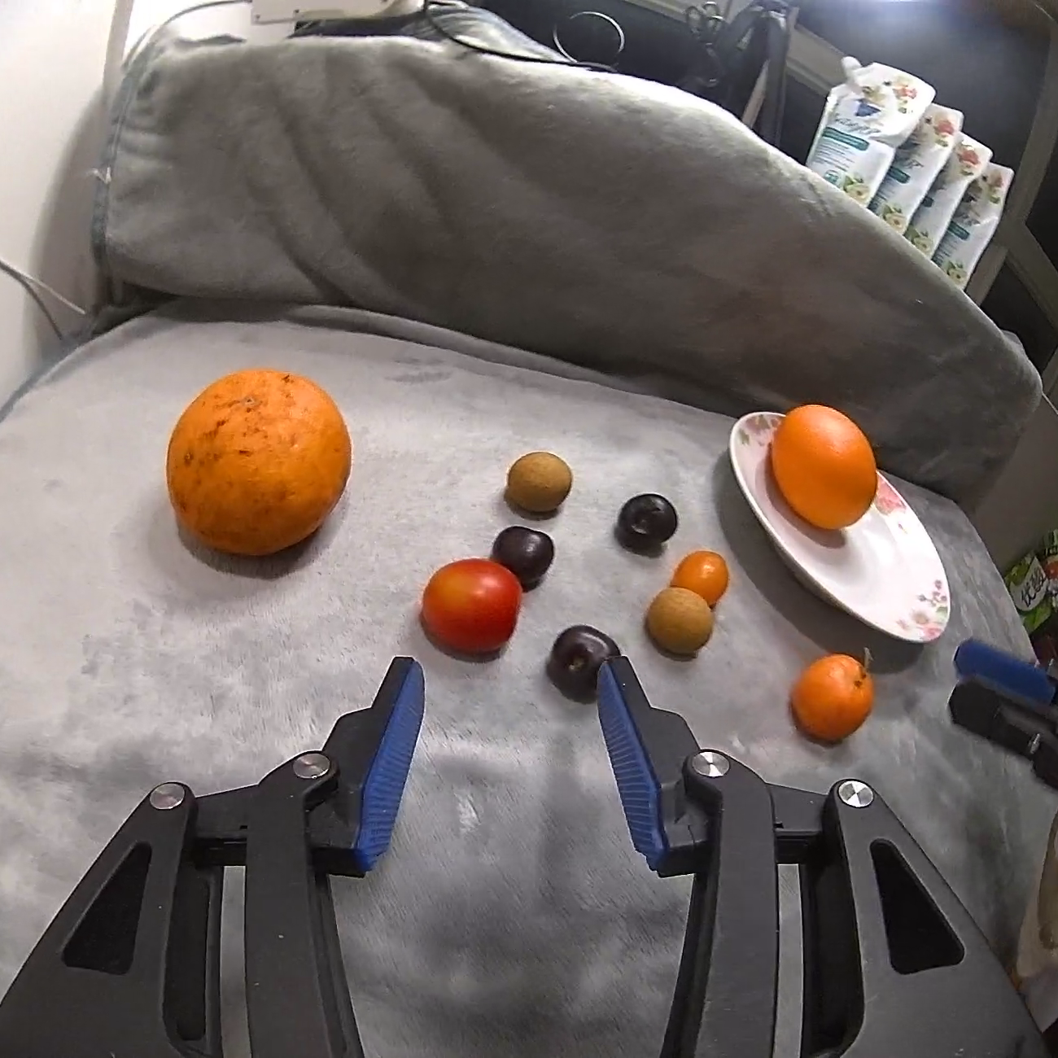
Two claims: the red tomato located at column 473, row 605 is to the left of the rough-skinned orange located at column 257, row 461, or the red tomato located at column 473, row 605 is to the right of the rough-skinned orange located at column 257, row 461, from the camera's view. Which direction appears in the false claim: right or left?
Left.
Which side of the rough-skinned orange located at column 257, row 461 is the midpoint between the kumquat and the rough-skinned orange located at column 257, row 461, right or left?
Right.
